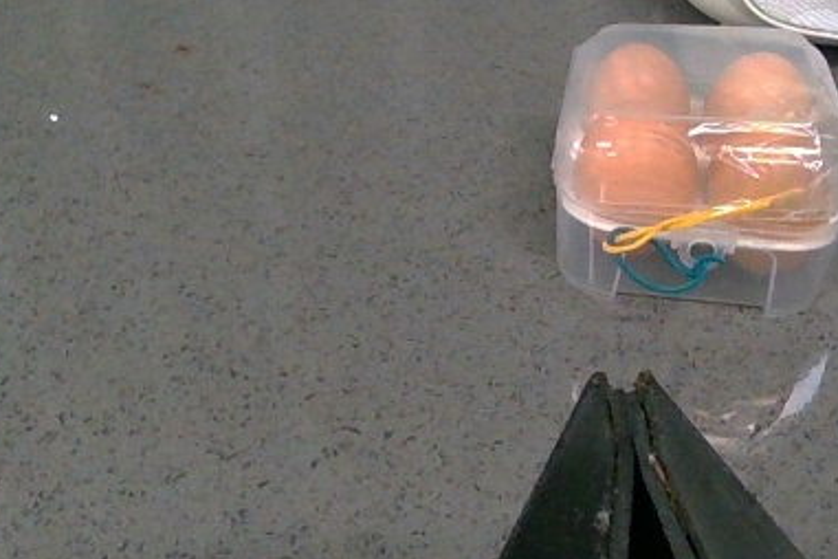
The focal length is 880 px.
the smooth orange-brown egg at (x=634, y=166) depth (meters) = 0.284
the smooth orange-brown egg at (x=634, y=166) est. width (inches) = 1.6
